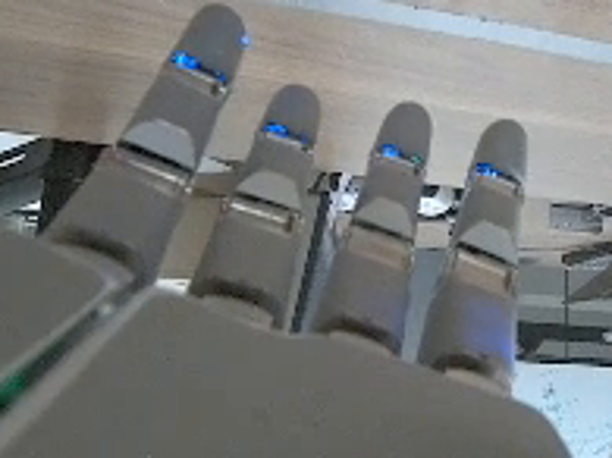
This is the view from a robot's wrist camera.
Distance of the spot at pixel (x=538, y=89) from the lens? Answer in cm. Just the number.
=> 33.9
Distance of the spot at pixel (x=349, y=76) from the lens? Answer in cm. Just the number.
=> 35.9
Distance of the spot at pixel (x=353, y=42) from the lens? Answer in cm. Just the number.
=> 31.9
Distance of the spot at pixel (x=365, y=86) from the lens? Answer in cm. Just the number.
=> 36.9
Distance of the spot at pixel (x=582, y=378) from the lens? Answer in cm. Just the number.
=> 186.0
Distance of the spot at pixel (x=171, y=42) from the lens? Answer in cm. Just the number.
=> 34.8
